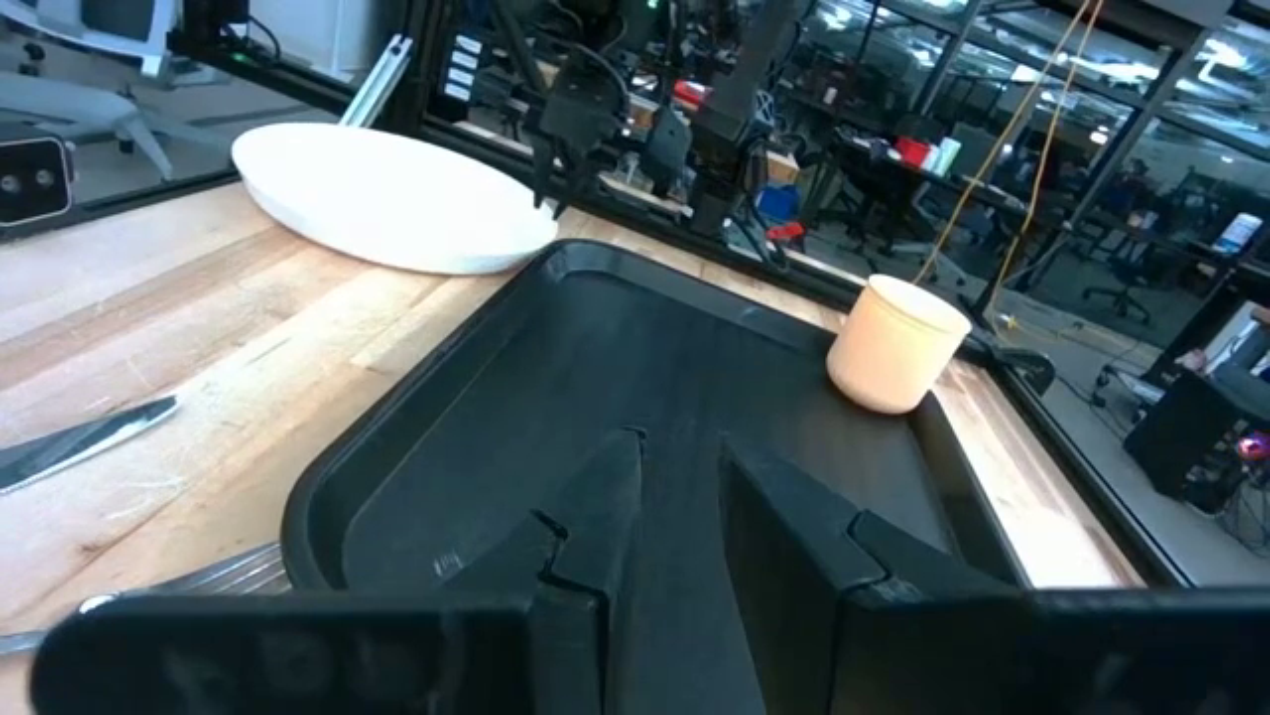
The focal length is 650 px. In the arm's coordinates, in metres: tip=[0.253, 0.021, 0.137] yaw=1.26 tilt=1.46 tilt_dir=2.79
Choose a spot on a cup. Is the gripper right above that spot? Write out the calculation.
Cup: at (901, 334)
Spot straight below the gripper: below the image
Offset right in the image ≈ 0.229 m
Offset up in the image ≈ 0.358 m
Image right, in the arm's axes = (cos(yaw), sin(yaw)) = (cos(1.26), sin(1.26)) = (0.306, 0.952)
Image up, in the arm's axes = (-sin(yaw), cos(yaw)) = (-0.952, 0.306)
Move = offset right × image right + offset up × image up = 0.229 × (0.306, 0.952) + 0.358 × (-0.952, 0.306) = (-0.271, 0.328) m
Goal = tip + move = (0.253, 0.021) + (-0.271, 0.328) = (-0.018, 0.349) m
Length of the move = √((-0.271)² + 0.328²) = 0.425 m
Lined up (within 0.02 m)? 0.425 ≥ 0.02, so no
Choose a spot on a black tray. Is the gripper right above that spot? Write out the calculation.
Black tray: at (610, 346)
Spot straight below the gripper: below the image
Offset right in the image ≈ 0.015 m
Offset up in the image ≈ 0.328 m
Image right, in the arm's axes = (cos(yaw), sin(yaw)) = (cos(1.26), sin(1.26)) = (0.306, 0.952)
Image up, in the arm's axes = (-sin(yaw), cos(yaw)) = (-0.952, 0.306)
Move = offset right × image right + offset up × image up = 0.015 × (0.306, 0.952) + 0.328 × (-0.952, 0.306) = (-0.308, 0.115) m
Goal = tip + move = (0.253, 0.021) + (-0.308, 0.115) = (-0.055, 0.136) m
Length of the move = √((-0.308)² + 0.115²) = 0.329 m
Lined up (within 0.02 m)? 0.329 ≥ 0.02, so no
